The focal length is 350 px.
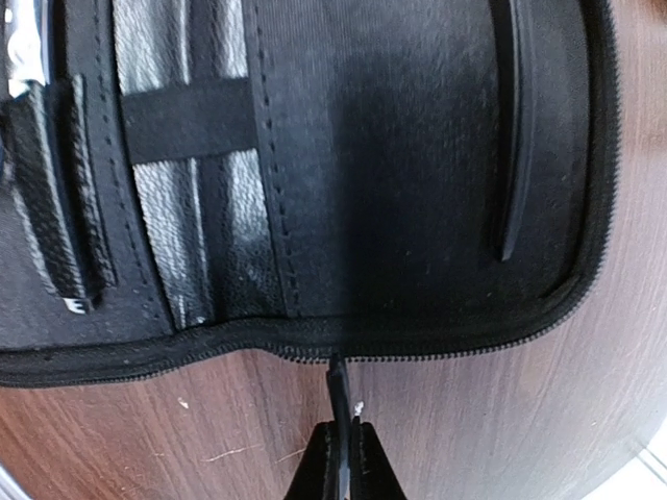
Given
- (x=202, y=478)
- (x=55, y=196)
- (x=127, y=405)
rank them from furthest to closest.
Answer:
1. (x=202, y=478)
2. (x=127, y=405)
3. (x=55, y=196)

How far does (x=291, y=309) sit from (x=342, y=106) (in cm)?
5.3

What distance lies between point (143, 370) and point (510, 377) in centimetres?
15.1

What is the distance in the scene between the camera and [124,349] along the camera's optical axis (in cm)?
8.5

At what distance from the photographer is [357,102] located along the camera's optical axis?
7.7cm

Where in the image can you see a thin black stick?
[335,379]

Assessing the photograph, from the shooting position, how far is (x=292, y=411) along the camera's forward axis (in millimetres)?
118

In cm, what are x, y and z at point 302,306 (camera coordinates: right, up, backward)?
(-1.0, -1.6, -9.3)

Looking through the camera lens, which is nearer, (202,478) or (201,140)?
(201,140)

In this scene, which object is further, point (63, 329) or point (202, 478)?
point (202, 478)

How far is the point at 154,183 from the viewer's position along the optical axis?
0.074 meters

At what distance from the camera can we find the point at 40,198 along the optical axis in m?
0.064

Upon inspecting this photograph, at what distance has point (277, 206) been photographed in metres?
0.082

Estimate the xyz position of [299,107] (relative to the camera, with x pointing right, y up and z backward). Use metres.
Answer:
(-0.009, 0.031, -0.075)

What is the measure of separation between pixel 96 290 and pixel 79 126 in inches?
1.64

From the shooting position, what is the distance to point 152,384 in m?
0.100

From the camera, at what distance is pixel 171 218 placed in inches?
3.08

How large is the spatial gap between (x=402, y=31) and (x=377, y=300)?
0.070 m
